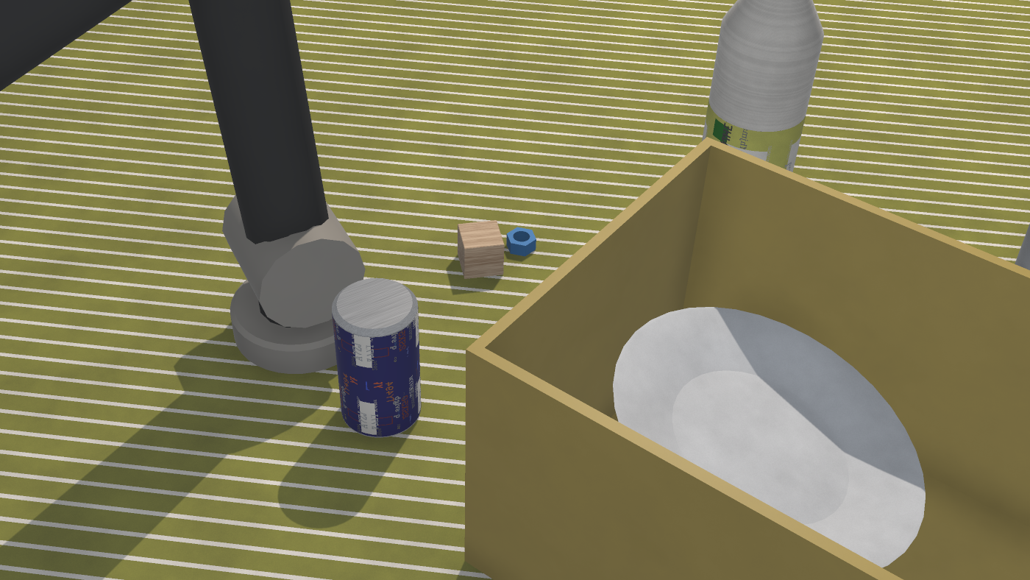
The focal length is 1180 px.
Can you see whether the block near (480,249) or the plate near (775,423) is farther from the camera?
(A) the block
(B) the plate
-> A
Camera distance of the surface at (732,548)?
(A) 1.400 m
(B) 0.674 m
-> B
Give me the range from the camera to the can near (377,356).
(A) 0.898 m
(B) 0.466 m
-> A
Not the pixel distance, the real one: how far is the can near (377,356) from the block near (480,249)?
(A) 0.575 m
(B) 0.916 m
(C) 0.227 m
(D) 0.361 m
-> C
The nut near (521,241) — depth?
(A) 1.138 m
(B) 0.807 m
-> A
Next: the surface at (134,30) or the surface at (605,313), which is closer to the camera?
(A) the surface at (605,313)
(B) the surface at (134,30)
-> A
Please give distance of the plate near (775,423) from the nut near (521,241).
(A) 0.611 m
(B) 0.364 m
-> B
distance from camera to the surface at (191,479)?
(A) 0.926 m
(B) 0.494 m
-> A
